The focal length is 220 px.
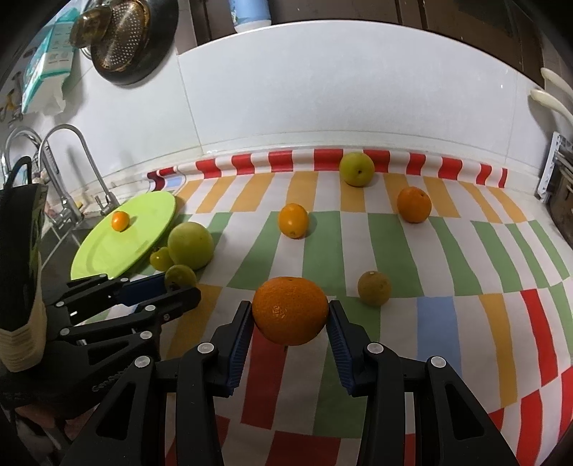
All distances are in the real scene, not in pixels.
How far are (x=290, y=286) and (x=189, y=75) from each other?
376mm

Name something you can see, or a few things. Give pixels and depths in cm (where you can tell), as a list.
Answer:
- green plate [107,251]: 26.4 cm
- striped cloth [358,251]: 20.8 cm
- faucet [87,154]

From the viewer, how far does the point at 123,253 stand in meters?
0.25

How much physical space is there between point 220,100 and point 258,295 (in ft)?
1.09

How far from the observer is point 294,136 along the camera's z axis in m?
0.32

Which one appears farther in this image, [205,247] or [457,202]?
[457,202]

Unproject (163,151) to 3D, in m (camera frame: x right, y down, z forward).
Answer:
(-0.258, -0.196, 0.371)

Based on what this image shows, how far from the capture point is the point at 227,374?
6.7cm

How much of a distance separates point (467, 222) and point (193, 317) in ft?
1.08

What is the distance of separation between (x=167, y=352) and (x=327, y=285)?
0.496 feet

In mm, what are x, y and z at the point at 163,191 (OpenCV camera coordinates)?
(-215, -94, 327)

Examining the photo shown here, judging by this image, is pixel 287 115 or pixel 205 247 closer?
pixel 205 247

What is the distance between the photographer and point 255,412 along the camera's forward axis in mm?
116

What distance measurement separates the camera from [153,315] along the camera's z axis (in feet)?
0.36

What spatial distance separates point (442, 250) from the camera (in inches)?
7.57

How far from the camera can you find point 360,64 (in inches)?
8.68

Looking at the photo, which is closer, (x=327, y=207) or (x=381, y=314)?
(x=381, y=314)

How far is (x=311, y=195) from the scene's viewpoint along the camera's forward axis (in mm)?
287
